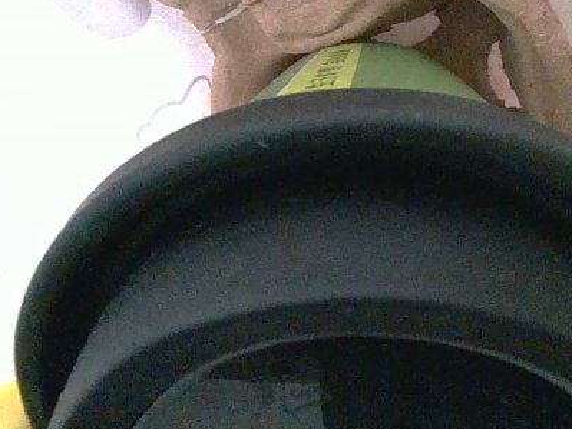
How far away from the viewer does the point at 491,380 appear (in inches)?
2.40

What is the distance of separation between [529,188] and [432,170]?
1.1 cm

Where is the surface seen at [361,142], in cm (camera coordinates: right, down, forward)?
(0.8, -0.8, 5.9)

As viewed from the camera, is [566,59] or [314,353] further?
[566,59]

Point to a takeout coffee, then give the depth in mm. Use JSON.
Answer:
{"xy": [367, 304], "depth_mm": 50}

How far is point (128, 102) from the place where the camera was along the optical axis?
0.677 ft

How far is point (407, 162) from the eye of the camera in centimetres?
6.0

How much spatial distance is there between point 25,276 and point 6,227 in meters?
0.024

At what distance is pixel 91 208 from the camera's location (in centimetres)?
6.6

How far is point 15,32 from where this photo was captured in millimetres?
200

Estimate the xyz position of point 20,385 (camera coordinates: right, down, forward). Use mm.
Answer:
(-34, 22, 78)

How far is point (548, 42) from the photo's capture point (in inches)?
4.68

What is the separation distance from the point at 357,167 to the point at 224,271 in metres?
0.018

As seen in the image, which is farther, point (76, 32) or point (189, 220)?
point (76, 32)

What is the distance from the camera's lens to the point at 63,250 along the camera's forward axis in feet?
0.222

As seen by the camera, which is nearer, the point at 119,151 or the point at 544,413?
the point at 544,413

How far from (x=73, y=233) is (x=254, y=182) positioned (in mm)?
21

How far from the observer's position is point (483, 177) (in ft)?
0.196
